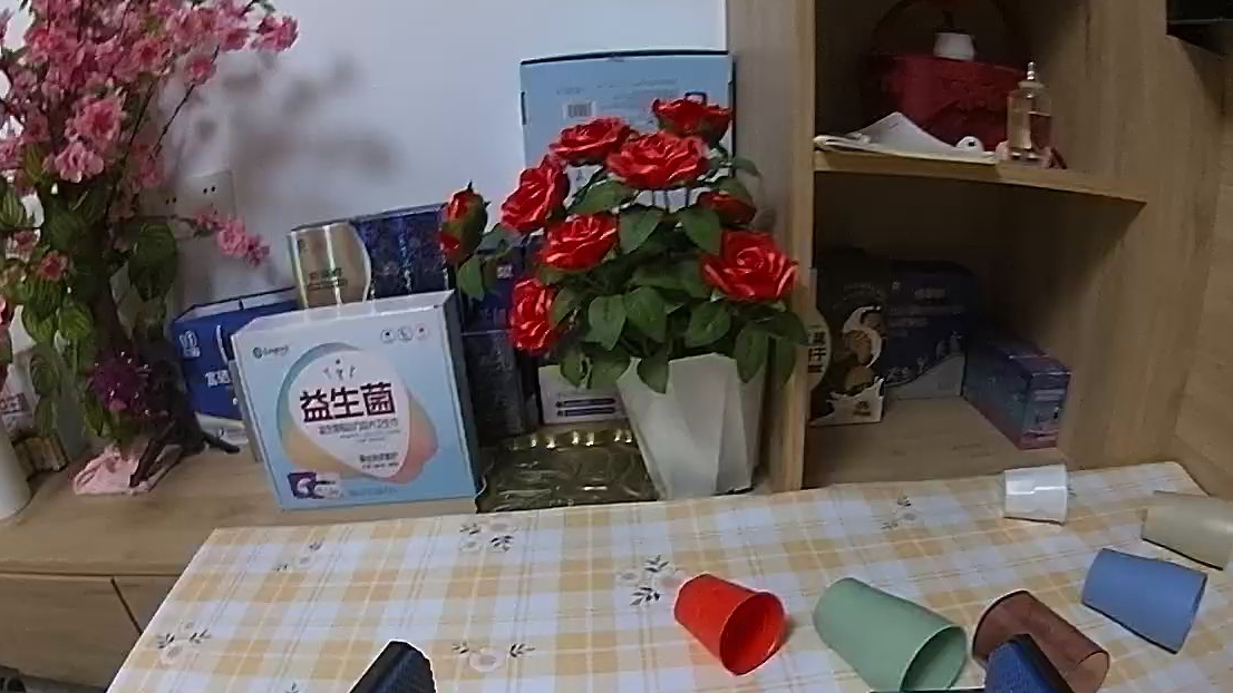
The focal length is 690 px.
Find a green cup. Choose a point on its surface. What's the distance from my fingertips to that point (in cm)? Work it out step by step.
Where the fingertips would meet: at (704, 625), depth ≈ 13.1 cm
Green cup: at (899, 643), depth ≈ 44.4 cm
Forward = object depth - fingertip depth = 44.4 - 13.1 = 31.3 cm
Right of the fingertips ≈ 13.2 cm
Down from the fingertips ≈ 10.0 cm
Total distance = √(forward² + right² + down²) = √(31.3² + 13.2² + 10.0²) = 35.4 cm
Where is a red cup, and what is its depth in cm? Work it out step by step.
Pixel: (738, 623)
Edge pixels: (694, 577), (773, 654)
Apparent size = √((773 - 694)² + (654 - 577)²) = 110 px
Actual size ≈ 8.7 cm
Distance from the camera = focal length · actual size / apparent size = 690 · 8.7 / 110 = 54.6 cm
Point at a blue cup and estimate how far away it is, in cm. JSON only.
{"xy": [1153, 598], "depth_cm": 48.0}
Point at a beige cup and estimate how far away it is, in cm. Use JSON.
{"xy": [1196, 528], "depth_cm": 57.8}
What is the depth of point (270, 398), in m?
0.694
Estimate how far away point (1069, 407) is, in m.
0.852
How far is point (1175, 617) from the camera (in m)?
0.461
